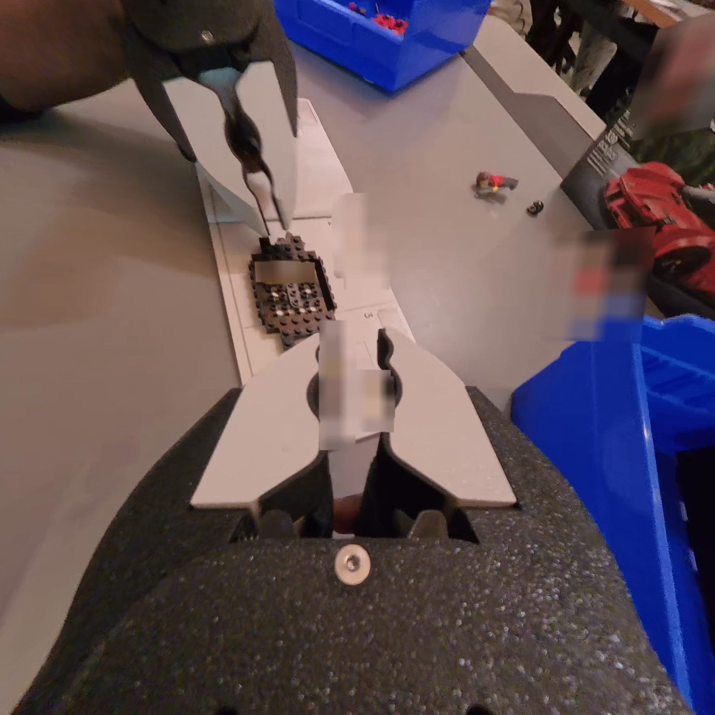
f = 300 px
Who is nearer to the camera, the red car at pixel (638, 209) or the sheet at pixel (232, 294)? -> Of the sheet at pixel (232, 294) and the red car at pixel (638, 209), the one nearer the lens is the sheet.
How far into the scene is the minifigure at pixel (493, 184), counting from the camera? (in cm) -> The distance between the lens and the minifigure at pixel (493, 184) is 32.8 cm.
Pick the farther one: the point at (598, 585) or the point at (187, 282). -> Of the point at (598, 585) and the point at (187, 282), the one sitting further away is the point at (187, 282).
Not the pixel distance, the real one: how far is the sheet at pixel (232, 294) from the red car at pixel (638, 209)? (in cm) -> In the real scene, the sheet at pixel (232, 294) and the red car at pixel (638, 209) are separated by 40.2 cm, point to point.
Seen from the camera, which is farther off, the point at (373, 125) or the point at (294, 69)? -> As for the point at (373, 125) and the point at (294, 69), the farther away is the point at (373, 125).
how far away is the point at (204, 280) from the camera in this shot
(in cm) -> The scene depth at the point at (204, 280) is 21.7 cm.
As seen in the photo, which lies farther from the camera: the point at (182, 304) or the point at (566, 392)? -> As for the point at (182, 304) and the point at (566, 392), the farther away is the point at (182, 304).
